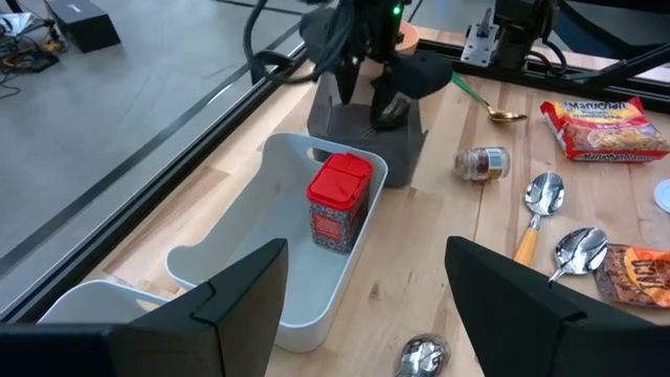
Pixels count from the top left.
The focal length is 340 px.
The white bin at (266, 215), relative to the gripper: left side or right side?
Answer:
Pretty sure it's left.
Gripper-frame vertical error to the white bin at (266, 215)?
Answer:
In gripper coordinates, the vertical correction needed to align with the white bin at (266, 215) is 4.2 inches down.
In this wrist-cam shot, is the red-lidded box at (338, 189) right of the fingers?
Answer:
no
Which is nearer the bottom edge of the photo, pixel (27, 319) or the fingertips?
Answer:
Pixel (27, 319) is closer to the bottom edge than the fingertips.
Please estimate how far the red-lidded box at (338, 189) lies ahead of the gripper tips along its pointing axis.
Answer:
Still 7.8 inches.
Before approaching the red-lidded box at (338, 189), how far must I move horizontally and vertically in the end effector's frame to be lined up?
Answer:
The gripper should go 0.4 inches left and 1.9 inches down.
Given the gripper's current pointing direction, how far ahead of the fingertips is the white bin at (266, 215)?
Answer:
Roughly 10.5 inches.
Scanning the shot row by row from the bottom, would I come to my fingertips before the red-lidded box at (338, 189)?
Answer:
Yes.
